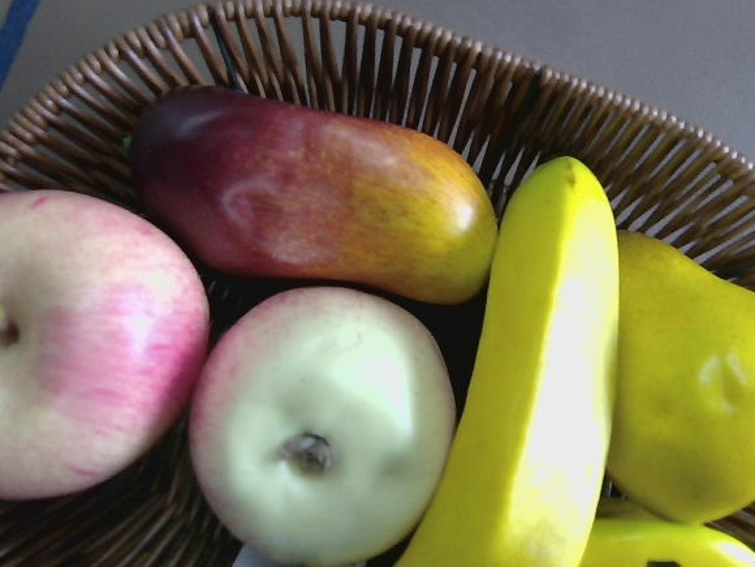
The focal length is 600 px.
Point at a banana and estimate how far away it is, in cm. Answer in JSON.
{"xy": [516, 495], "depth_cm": 14.0}
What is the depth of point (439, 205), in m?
0.18
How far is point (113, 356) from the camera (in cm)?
14.6
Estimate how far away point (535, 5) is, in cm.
24.2
